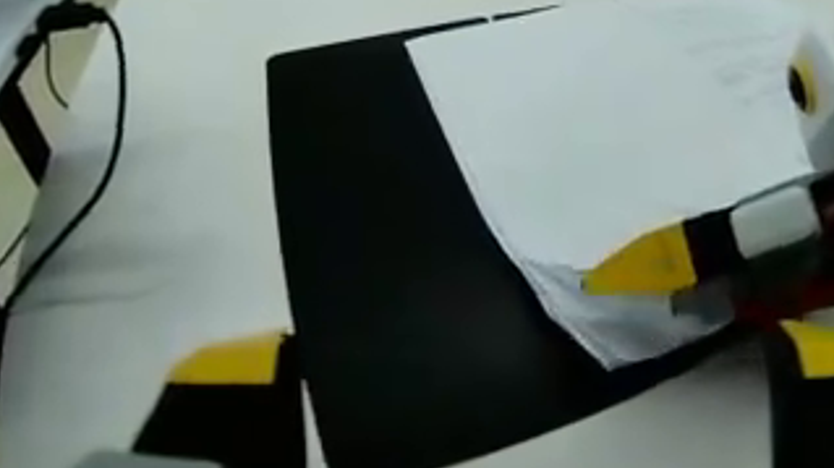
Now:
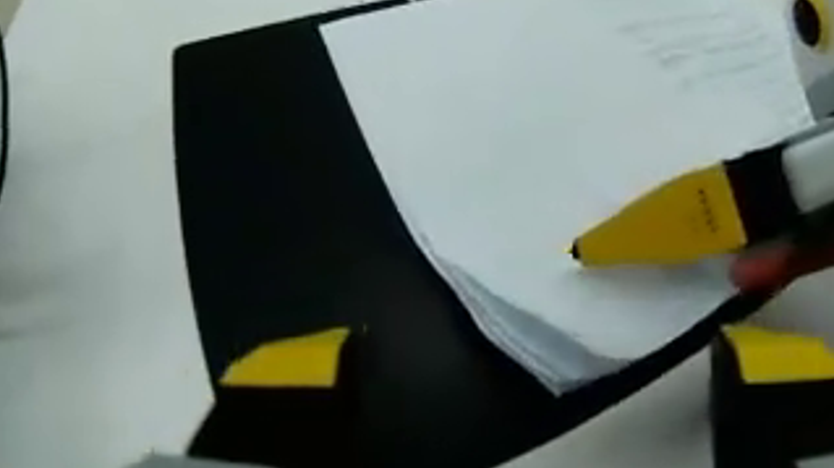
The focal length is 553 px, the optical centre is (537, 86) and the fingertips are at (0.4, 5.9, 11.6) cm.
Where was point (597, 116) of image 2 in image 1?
[661, 129]
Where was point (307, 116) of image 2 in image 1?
[393, 123]
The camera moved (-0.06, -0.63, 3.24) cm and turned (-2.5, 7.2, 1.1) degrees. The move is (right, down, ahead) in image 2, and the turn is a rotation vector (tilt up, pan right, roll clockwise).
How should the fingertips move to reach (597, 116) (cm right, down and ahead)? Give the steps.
Match in image 1: (661, 129)
Lens distortion: too large to triangulate
Estimated depth ≈ 33.2 cm
Right of the camera = (x - centre x) · depth / focal length = (597 - 537) · 33.2 / 553 = 3.6 cm
Down from the camera = (y - centre y) · depth / focal length = (116 - 86) · 33.2 / 553 = 1.8 cm
From the fingertips = (right, down, depth) - fingertips = (3.6, 1.8, 33.2) - (0.4, 5.9, 11.6) = (3.2, -4.1, 21.6) cm
Between the fingers? no
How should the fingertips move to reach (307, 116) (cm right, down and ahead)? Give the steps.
Match in image 1: (393, 123)
Lens distortion: small
With the camera's turn undone = (393, 123) rotated by (2.5, -7.2, -1.1) degrees = (317, 103)
Parallax in y = 103 - 116 = -13 px
Pixels from centre = 103 - 86 = 17 px
Depth = (focal length · move down - pixels from centre · move ahead) / parallax = (553 · (-0.63) - 17 · 3.24) / (-13) = (-348.39 - 55.08) / (-13) = -403.47 / (-13) = 31.0 cm
Right of the camera ≈ -13.8 cm
Down from the camera ≈ 1.8 cm
From the fingertips = (right, down, depth) - fingertips = (-13.8, 1.8, 31.0) - (0.4, 5.9, 11.6) = (-14.2, -4.1, 19.4) cm
Between the fingers? no
